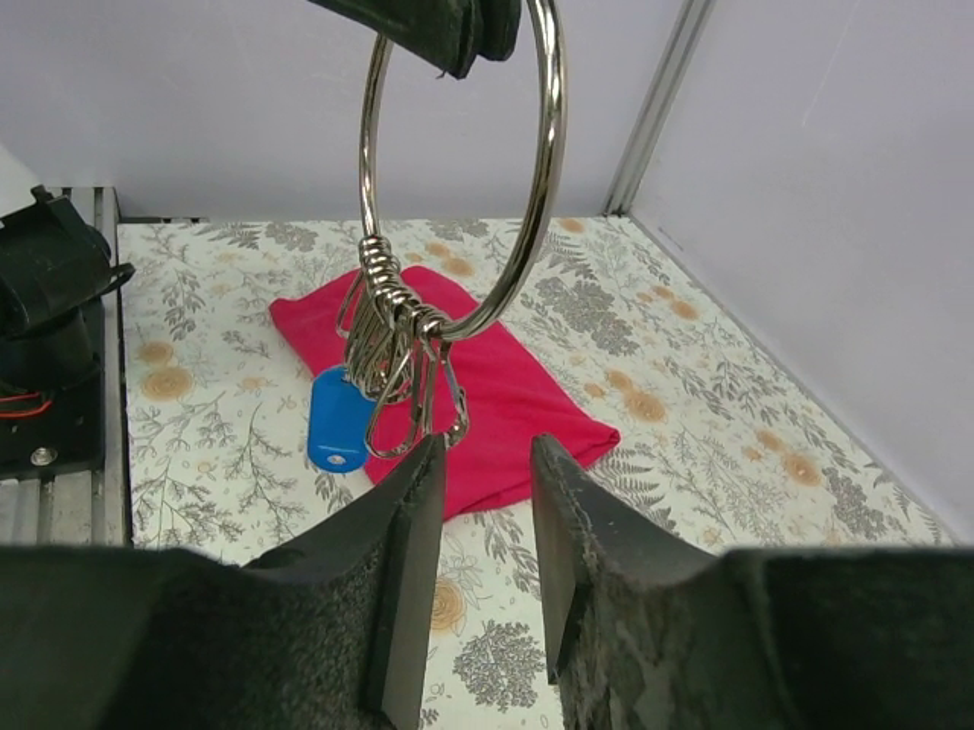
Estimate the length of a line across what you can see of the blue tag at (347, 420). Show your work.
Physical span ~ 1.9 cm
Edges: (311, 417), (368, 422)
Span in the image = sqrt((368 - 311)**2 + (422 - 417)**2) = 57 px
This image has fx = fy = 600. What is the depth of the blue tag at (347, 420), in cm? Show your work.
Distance from the camera = focal length * physical span / span in the image = 600 * 1.9 / 57 = 20.0 cm
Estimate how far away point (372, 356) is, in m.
0.159
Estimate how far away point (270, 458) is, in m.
0.468
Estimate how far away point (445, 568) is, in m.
0.436
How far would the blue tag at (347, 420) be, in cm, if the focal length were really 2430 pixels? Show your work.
Distance from the camera = focal length * physical span / span in the image = 2430 * 1.9 / 57 = 81.0 cm
